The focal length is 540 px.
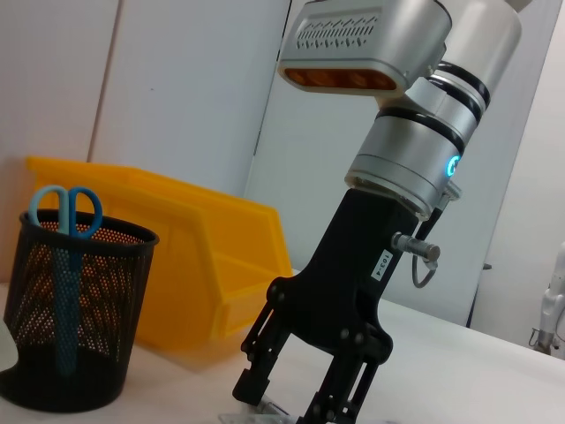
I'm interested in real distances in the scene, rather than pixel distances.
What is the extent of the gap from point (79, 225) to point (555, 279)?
7.115 ft

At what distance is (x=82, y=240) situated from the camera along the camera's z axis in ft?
0.983

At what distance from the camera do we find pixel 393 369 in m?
0.521

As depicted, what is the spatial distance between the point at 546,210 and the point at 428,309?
187.9 centimetres

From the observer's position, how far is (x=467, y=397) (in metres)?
0.498

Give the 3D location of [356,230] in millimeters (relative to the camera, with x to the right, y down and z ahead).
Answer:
(47, 10, 319)

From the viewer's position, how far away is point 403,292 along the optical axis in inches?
32.55

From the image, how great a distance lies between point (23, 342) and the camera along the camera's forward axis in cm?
31.1

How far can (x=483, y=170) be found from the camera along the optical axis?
0.783m

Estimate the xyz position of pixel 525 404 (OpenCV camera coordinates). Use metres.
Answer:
(0.237, 0.181, 0.516)

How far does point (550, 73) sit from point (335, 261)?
247.7cm

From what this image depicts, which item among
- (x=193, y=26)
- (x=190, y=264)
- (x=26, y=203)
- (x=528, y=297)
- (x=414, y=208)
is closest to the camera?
(x=414, y=208)

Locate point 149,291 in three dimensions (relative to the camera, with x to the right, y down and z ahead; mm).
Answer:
(-101, 61, 429)

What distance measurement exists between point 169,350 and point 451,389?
10.46 inches

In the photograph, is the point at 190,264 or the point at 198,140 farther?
the point at 198,140

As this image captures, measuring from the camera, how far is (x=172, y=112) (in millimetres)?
662

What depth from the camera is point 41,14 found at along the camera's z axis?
1.488 ft

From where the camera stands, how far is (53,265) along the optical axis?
304mm

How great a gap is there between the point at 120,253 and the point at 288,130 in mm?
615

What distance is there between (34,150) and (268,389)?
0.295 m

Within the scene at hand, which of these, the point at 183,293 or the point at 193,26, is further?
the point at 193,26

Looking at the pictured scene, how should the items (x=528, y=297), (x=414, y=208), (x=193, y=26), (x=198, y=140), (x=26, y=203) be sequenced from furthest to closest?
(x=528, y=297) > (x=198, y=140) > (x=193, y=26) > (x=26, y=203) > (x=414, y=208)
